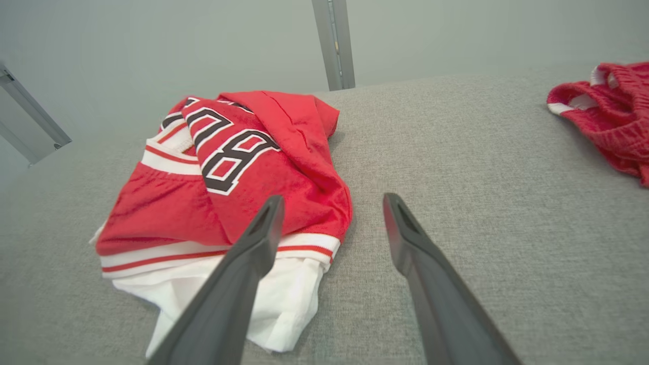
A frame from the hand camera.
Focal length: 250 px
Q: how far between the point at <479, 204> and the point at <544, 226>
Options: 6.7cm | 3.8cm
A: 3.8cm
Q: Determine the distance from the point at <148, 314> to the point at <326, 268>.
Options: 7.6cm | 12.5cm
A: 12.5cm
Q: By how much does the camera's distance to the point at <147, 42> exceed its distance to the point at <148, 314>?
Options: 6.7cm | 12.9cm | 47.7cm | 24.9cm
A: 47.7cm
